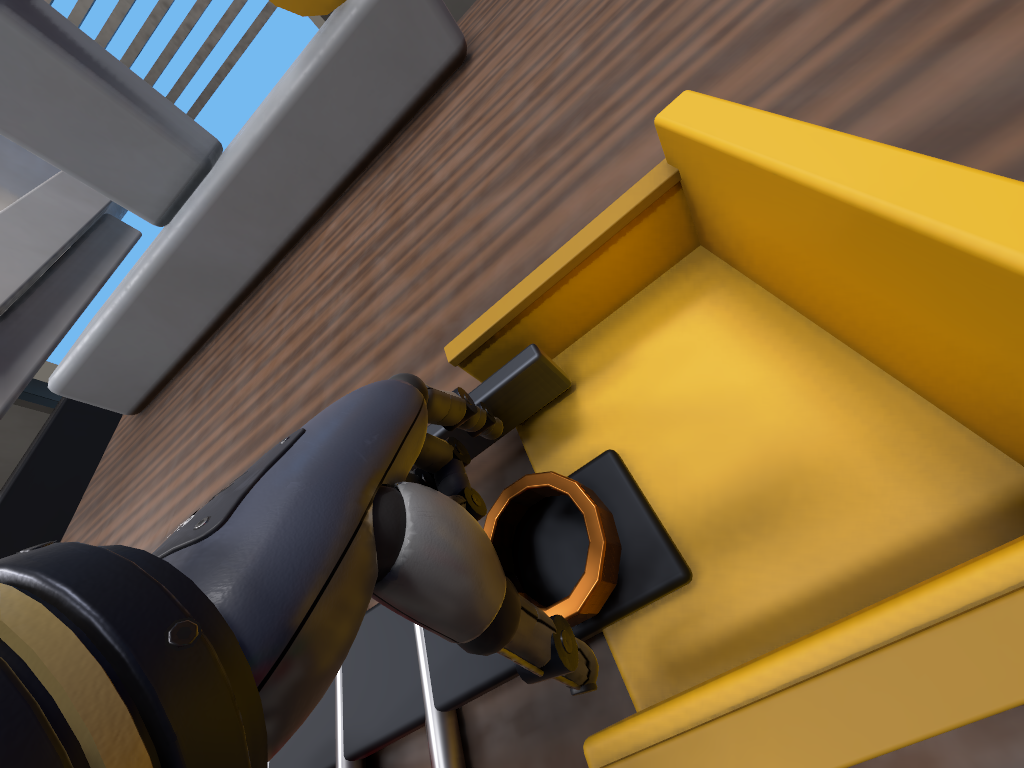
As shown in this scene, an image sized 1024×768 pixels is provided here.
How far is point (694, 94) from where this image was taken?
174mm

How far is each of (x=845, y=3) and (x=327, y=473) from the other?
1.406 feet

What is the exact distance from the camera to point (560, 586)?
0.613ft

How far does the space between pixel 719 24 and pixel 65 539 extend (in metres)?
1.474

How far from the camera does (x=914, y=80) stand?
21.3cm

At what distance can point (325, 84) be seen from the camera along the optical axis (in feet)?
2.220

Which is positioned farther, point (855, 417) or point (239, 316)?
point (239, 316)

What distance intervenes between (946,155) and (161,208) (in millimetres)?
1149

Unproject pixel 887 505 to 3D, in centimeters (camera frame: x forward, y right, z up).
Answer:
(14.0, 13.6, -4.4)

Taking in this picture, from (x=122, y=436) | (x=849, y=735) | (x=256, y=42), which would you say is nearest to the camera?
(x=849, y=735)

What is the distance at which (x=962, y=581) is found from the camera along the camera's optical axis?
0.090 m

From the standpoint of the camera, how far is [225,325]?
0.908 meters

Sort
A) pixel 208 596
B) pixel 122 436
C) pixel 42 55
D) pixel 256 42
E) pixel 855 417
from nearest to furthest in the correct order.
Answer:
1. pixel 208 596
2. pixel 855 417
3. pixel 42 55
4. pixel 122 436
5. pixel 256 42

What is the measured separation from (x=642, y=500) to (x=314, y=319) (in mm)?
562

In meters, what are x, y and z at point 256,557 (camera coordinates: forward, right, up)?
(0.067, -0.044, -0.030)

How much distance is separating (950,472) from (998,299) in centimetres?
7.3

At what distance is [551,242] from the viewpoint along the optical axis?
0.335 meters

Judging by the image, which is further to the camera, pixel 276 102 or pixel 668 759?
pixel 276 102

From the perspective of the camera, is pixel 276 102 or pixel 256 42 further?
pixel 256 42

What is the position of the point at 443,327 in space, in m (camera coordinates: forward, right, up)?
(0.373, -0.066, 0.055)

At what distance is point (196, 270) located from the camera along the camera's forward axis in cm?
81.0

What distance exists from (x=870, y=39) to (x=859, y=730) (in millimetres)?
361

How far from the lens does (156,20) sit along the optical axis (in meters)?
2.556
